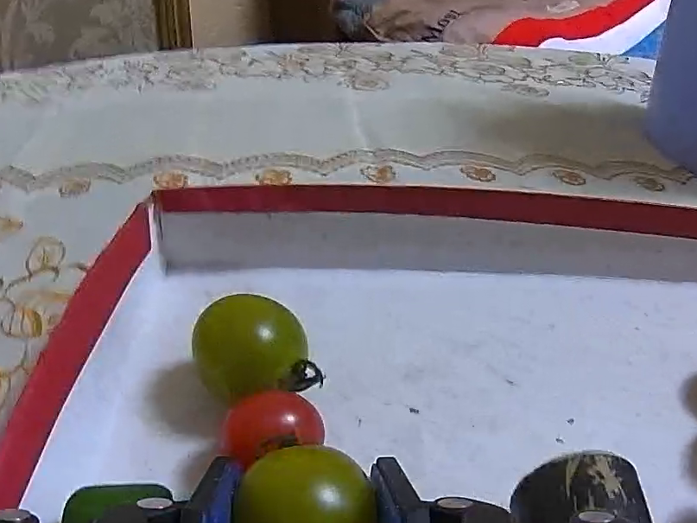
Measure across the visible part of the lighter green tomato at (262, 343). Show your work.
Physical size ≈ 3.4 cm
Edge pixels: (197, 368), (303, 328)
Size in the image = sqrt((303 - 197)^2 + (368 - 328)^2) = 113 px
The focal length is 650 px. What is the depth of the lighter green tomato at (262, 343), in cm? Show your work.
Distance = focal length * physical size / size in the image = 650 * 3.4 / 113 = 19.6 cm
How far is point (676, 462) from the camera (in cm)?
17.6
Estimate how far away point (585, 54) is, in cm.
53.5
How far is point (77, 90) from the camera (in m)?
0.45
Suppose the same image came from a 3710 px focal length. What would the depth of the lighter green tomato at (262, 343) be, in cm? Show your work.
Distance = focal length * physical size / size in the image = 3710 * 3.4 / 113 = 111.6 cm
